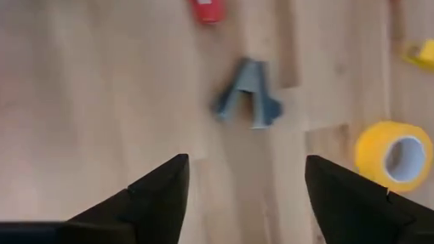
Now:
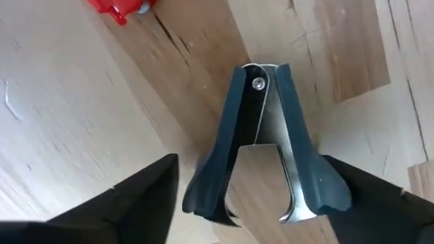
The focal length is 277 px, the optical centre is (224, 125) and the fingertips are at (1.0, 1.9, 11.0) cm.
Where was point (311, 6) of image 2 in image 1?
[273, 47]
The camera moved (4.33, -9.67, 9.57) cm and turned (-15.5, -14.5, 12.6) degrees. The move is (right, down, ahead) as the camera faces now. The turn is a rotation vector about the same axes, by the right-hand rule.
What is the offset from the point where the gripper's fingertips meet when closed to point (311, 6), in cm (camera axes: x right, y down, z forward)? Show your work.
Match in image 1: (273, 47)
Lens distortion: small
With the camera's turn undone = (273, 47) rotated by (15.5, 14.5, -12.6) degrees = (330, -74)
Shift in y = -74 - 6 = -80 px
Pixels from centre = -74 - 125 = -199 px
Depth = (focal length * move down - pixels from centre * move ahead) / shift = (277 * (-9.67) - (-199) * 9.57) / (-80) = (-2678.59 - (-1904.43)) / (-80) = -774.16 / (-80) = 9.7 cm
Right of the camera = (x - centre x) * depth / focal length = (311 - 224) * 9.7 / 277 = 3.0 cm
Down from the camera = (y - centre y) * depth / focal length = (6 - 125) * 9.7 / 277 = -4.2 cm
From the fingertips = (right, down, depth) - fingertips = (3.0, -4.2, 9.7) - (1.0, 1.9, 11.0) = (2.0, -6.1, -1.3) cm
Between the fingers? no
